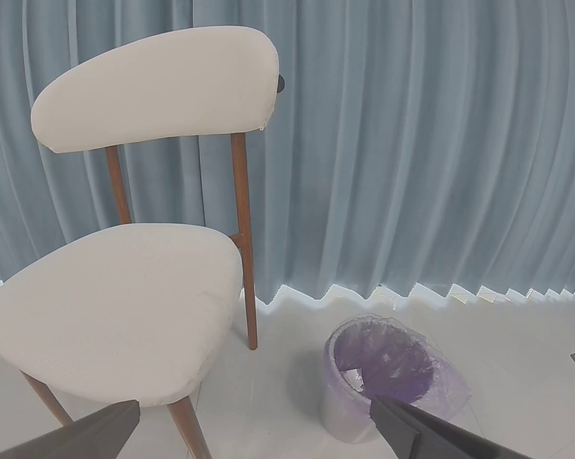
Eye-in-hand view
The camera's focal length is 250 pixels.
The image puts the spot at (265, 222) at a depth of 739 mm.
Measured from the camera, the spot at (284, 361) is 677 mm away.
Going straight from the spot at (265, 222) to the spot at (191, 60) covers 480 mm.
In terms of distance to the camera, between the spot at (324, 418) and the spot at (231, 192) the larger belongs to the spot at (231, 192).
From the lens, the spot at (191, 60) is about 326 mm away.
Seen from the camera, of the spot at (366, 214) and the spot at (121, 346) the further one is the spot at (366, 214).
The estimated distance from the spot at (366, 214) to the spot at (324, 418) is 628 mm.
